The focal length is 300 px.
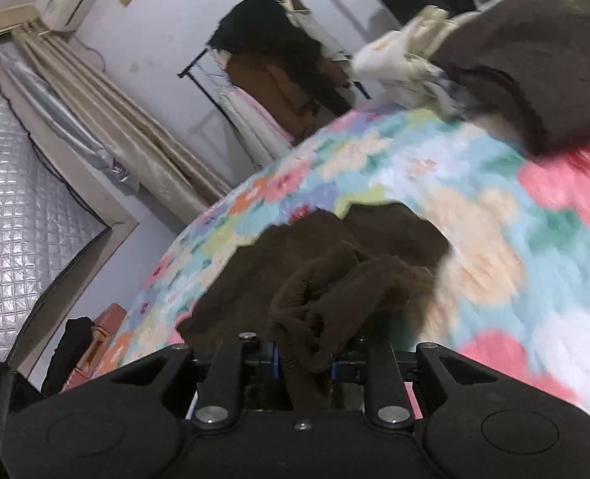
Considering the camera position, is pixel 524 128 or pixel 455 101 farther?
pixel 455 101

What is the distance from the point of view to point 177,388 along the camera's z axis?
70mm

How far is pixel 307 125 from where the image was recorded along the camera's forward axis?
3.774 feet

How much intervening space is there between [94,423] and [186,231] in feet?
3.65

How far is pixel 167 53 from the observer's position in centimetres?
131.2

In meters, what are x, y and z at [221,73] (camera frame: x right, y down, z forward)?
(-0.306, -0.698, 1.130)

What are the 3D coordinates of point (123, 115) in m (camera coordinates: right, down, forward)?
(-0.881, -0.650, 1.323)

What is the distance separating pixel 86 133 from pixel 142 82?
1.425ft

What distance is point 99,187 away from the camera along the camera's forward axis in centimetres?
136.4

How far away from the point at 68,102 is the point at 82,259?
2.704 feet

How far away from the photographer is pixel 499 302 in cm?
18.0

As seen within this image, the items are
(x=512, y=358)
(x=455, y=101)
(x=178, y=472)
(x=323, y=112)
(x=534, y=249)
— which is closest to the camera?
(x=178, y=472)

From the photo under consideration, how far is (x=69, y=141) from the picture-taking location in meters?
1.24

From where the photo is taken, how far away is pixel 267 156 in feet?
3.92

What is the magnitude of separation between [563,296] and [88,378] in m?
1.07

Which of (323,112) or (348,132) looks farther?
(323,112)

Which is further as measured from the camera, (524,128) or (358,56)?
(358,56)

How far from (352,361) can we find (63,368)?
1030 millimetres

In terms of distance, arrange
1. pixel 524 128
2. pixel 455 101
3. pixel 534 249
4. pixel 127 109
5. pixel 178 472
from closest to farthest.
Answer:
pixel 178 472, pixel 534 249, pixel 524 128, pixel 455 101, pixel 127 109

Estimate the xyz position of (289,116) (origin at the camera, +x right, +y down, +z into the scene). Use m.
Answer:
(-0.021, -0.481, 1.139)

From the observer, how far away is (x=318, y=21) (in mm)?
1123

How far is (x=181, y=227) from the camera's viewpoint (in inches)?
65.29

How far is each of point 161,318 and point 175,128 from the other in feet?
4.24
